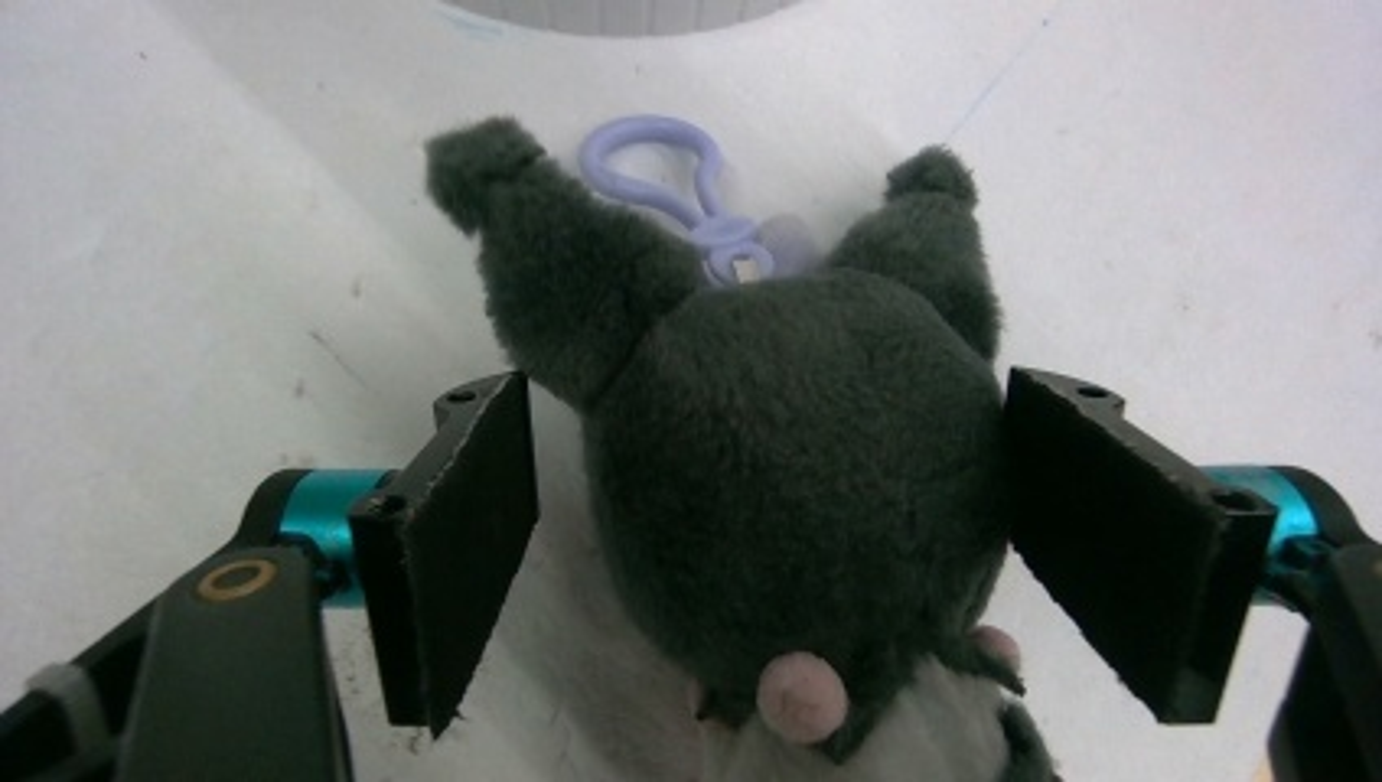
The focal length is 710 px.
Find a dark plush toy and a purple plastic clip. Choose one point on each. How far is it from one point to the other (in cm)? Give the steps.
Dark plush toy: at (783, 399), depth ≈ 9.1 cm
Purple plastic clip: at (721, 232), depth ≈ 13.4 cm
Difference in the image plane ≈ 3.1 cm
Depth difference = 13.4 − 9.1 = 4.3 cm
Distance = √(difference in the image plane² + depth difference²) = √(3.1² + 4.3²) = 5.3 cm
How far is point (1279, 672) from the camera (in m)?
0.135
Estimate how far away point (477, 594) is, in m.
0.080
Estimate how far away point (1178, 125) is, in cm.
16.1
